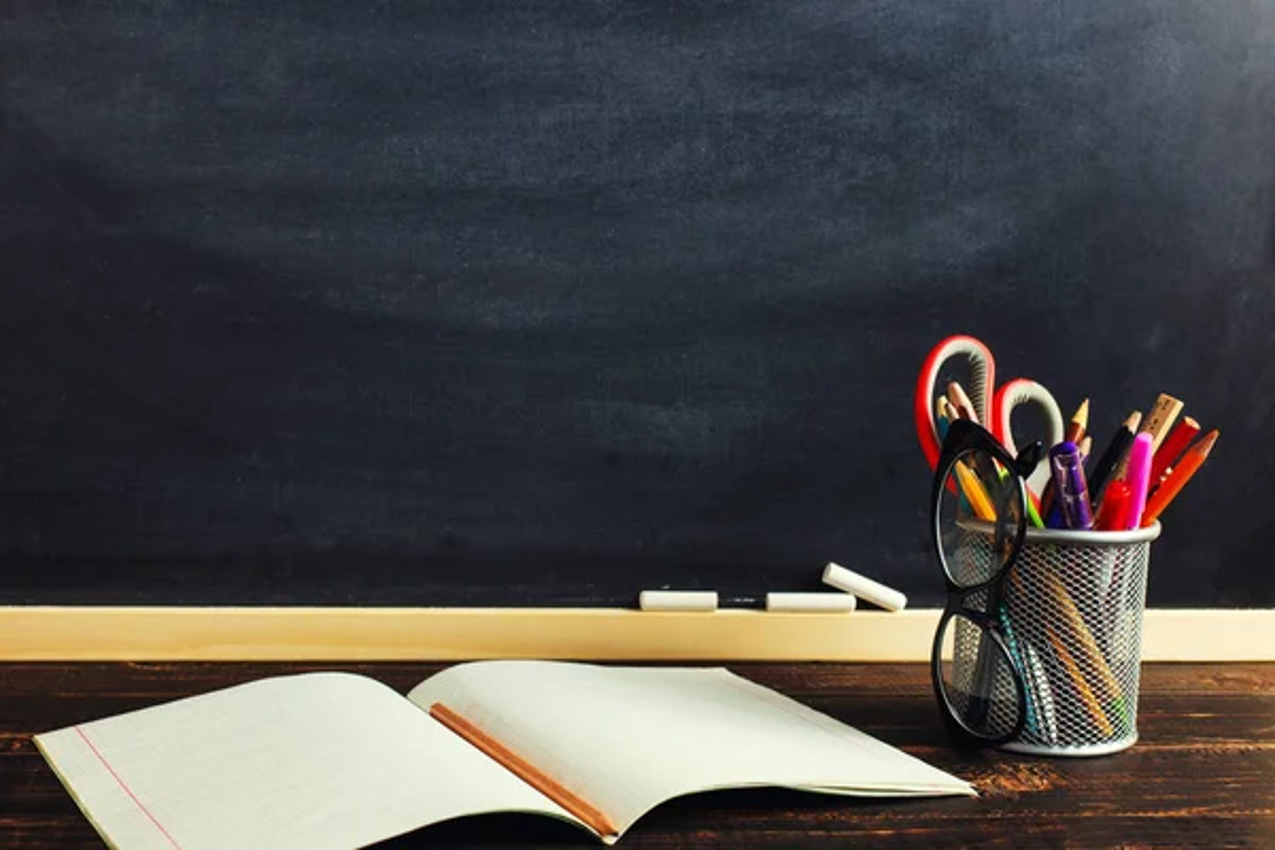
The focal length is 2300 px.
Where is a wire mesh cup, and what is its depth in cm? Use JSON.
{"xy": [1063, 636], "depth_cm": 97.9}
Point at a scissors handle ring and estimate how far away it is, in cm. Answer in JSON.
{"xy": [974, 389], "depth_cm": 103.0}
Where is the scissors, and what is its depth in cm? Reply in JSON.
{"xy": [982, 402], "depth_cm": 102.7}
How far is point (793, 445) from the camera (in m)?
1.170
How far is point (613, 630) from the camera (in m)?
1.156
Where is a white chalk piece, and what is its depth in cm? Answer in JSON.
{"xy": [808, 602], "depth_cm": 116.2}
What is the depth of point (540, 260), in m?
1.150
